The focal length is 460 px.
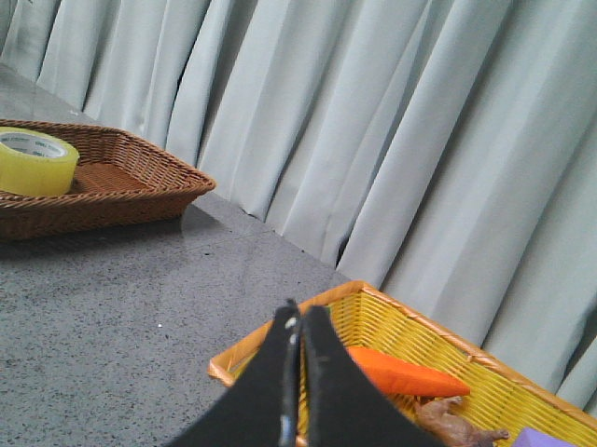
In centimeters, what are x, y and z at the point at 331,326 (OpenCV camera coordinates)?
(0.6, 2.4, 9.7)

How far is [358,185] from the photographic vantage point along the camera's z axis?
701 millimetres

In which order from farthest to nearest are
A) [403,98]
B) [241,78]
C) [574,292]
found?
[241,78] → [403,98] → [574,292]

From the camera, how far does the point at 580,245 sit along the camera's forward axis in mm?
583

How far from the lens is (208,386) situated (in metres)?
0.404

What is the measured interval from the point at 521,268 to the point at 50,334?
0.562 m

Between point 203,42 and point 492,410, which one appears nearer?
point 492,410

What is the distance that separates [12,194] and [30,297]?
196 mm

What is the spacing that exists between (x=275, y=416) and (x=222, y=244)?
61.6 cm

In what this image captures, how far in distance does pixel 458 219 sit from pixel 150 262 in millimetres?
417

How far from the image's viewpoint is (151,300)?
0.489m

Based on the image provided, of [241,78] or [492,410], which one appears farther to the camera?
[241,78]

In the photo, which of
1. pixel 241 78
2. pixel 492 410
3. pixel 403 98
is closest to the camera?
pixel 492 410

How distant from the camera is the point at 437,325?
1.730ft

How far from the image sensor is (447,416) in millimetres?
435

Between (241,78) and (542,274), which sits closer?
(542,274)

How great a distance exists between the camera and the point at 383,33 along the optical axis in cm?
65.2

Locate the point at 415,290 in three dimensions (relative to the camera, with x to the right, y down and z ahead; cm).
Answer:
(17.2, 11.6, 69.4)

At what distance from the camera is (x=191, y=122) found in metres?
0.858

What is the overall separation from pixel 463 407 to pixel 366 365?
4.73 inches

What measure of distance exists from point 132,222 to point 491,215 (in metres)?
0.479

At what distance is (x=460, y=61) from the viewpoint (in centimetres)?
61.4

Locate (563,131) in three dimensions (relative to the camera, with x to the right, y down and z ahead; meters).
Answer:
(0.326, -0.102, 0.574)
